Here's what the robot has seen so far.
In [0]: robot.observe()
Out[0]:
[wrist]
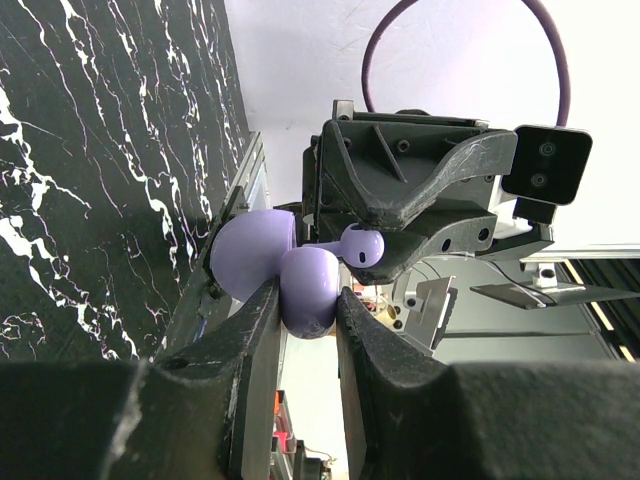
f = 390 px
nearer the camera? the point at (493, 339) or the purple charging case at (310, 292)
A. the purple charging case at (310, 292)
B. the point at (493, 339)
A.

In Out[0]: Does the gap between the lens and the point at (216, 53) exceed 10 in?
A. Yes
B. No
A.

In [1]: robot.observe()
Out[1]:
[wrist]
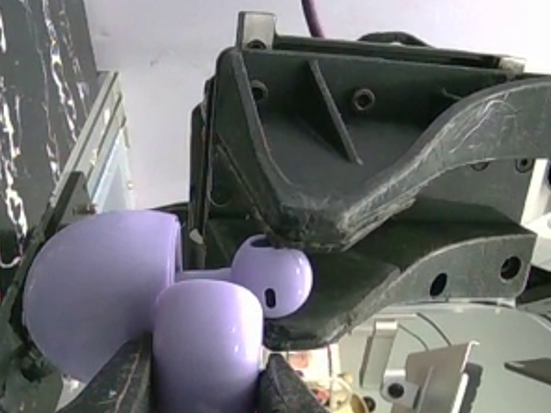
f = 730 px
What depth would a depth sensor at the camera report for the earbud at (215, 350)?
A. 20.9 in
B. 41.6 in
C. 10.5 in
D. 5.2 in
D.

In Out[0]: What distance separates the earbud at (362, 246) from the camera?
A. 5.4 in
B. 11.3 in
A.

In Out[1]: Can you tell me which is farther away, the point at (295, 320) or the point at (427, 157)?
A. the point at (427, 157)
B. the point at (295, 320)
A.

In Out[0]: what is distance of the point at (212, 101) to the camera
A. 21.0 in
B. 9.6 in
A.

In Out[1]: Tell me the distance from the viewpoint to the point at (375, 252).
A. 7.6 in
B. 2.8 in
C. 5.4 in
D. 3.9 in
A.

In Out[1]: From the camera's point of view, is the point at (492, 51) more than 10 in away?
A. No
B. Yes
B.

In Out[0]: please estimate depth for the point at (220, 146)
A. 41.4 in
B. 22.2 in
B.

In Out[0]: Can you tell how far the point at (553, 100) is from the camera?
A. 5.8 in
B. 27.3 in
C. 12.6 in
B.

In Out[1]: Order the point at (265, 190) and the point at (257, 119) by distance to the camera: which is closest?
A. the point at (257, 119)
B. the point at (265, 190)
B.

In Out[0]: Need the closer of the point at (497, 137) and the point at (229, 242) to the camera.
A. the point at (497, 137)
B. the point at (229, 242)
B.

